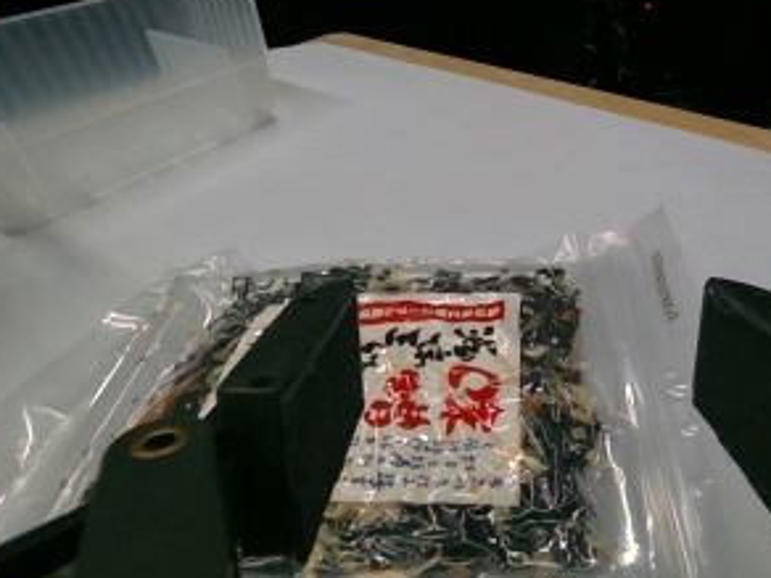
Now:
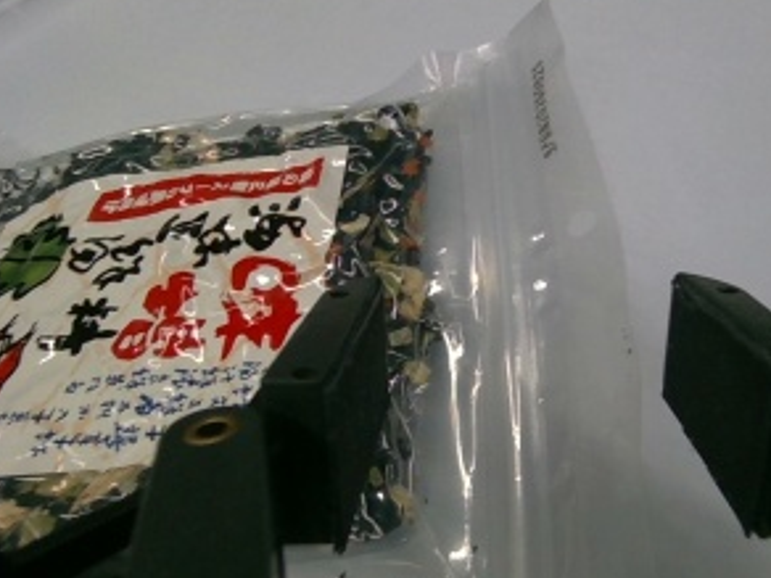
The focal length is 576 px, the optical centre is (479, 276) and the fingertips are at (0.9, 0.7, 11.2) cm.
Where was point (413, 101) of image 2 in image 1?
[561, 267]
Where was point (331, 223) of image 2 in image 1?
[517, 347]
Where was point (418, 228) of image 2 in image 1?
[579, 359]
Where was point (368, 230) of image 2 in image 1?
[545, 356]
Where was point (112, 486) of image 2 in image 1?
[378, 515]
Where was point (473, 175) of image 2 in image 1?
[616, 326]
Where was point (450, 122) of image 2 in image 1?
[589, 286]
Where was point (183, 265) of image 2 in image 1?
[408, 364]
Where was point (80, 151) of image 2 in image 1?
[306, 271]
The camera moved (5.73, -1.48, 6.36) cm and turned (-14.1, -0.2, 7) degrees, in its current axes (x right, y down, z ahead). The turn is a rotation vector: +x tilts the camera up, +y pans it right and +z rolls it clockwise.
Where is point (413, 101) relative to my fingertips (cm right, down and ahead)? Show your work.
Same point in image 1: (561, 267)
Lens distortion: small
Corrected for the turn = (561, 267) rotated by (14.1, 0.2, -7) degrees = (555, 111)
Disparity in x = 555 - 413 = 142 px
Pixels from centre = 555 - 479 = 76 px
Depth = (focal length * move right - pixels from centre * move ahead) / disparity = (576 * 5.73 - 76 * 6.36) / 142 = (3300.48 - 483.36) / 142 = 2817.12 / 142 = 19.8 cm
Right of the camera = (x - centre x) * depth / focal length = (413 - 479) * 19.8 / 576 = -2.3 cm
Down from the camera = (y - centre y) * depth / focal length = (101 - 276) * 19.8 / 576 = -6.0 cm
Offset = (right, down, depth) - fingertips = (-2.3, -6.0, 19.8) - (0.9, 0.7, 11.2) = (-3.2, -6.7, 8.6) cm
Would the fingertips close on that exact spot? no
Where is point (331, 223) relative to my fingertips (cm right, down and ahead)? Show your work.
Same point in image 1: (517, 347)
Lens distortion: small
Corrected for the turn = (517, 347) rotated by (14.1, 0.2, -7) degrees = (519, 200)
Disparity in x = 519 - 331 = 188 px
Pixels from centre = 519 - 479 = 40 px
Depth = (focal length * move right - pixels from centre * move ahead) / disparity = (576 * 5.73 - 40 * 6.36) / 188 = (3300.48 - 254.4) / 188 = 3046.08 / 188 = 16.2 cm
Right of the camera = (x - centre x) * depth / focal length = (331 - 479) * 16.2 / 576 = -4.2 cm
Down from the camera = (y - centre y) * depth / focal length = (223 - 276) * 16.2 / 576 = -1.5 cm
Offset = (right, down, depth) - fingertips = (-4.2, -1.5, 16.2) - (0.9, 0.7, 11.2) = (-5.1, -2.2, 5.0) cm
Would the fingertips close on that exact spot? no
